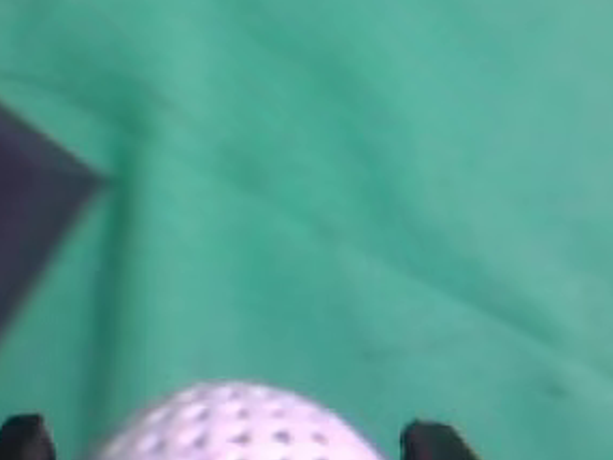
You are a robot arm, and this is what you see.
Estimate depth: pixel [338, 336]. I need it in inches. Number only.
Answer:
9.6
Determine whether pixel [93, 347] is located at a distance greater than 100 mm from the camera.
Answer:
Yes
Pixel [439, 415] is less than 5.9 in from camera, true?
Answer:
No
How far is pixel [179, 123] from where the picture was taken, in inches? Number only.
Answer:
9.5
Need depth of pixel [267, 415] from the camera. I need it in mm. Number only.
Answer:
105
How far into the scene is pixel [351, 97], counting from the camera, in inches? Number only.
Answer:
9.6
